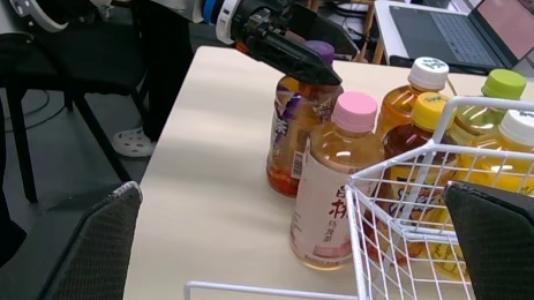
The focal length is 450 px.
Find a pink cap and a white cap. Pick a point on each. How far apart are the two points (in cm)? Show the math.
Pink cap: at (355, 111), depth ≈ 33.1 cm
White cap: at (521, 127), depth ≈ 33.3 cm
Gap in the image plane ≈ 12.6 cm
Depth gap = 33.3 - 33.1 = 0.2 cm
Distance = √(gap in the image plane² + depth gap²) = √(12.6² + 0.2²) = 12.6 cm
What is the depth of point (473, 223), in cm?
9.2
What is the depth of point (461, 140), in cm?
37.4
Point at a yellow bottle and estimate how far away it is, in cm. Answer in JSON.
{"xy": [345, 145], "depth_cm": 33.9}
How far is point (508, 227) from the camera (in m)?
0.080
